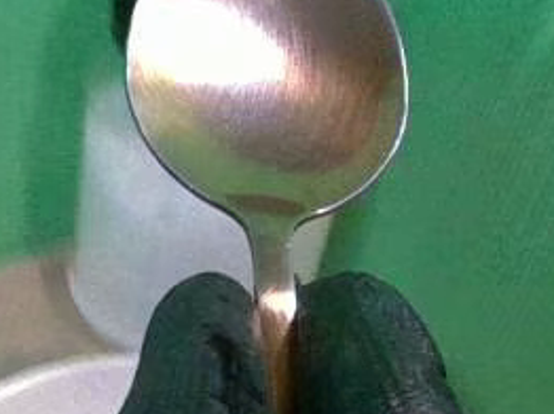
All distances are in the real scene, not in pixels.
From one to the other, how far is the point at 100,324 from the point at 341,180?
0.759 feet

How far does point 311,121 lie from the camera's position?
12.7cm

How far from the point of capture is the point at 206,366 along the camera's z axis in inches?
3.02

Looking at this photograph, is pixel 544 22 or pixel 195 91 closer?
pixel 195 91

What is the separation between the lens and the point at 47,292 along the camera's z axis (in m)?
0.386

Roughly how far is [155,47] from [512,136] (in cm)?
20.2

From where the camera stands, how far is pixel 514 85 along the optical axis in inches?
11.70

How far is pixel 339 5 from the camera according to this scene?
0.129 meters

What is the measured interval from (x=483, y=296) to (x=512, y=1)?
4.20 inches

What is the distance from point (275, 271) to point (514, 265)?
0.743 feet

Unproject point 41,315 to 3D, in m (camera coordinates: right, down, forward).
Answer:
(-0.105, 0.048, 0.372)

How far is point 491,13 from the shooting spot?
0.975 feet

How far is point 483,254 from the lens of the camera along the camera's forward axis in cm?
32.1

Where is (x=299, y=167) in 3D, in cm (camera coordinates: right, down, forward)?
(0.3, -0.6, 12.5)

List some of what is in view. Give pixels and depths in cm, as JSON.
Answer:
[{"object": "shiny metal spoon", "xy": [265, 60], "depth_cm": 12.7}]

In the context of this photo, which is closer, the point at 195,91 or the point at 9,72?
the point at 195,91

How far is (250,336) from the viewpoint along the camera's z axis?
8.7cm
